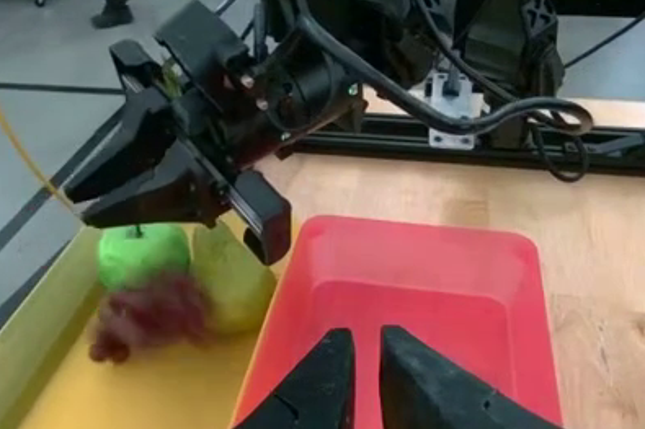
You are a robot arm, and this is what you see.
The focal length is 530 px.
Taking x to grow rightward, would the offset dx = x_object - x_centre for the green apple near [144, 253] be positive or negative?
negative
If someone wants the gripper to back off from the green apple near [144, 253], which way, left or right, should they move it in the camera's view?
right
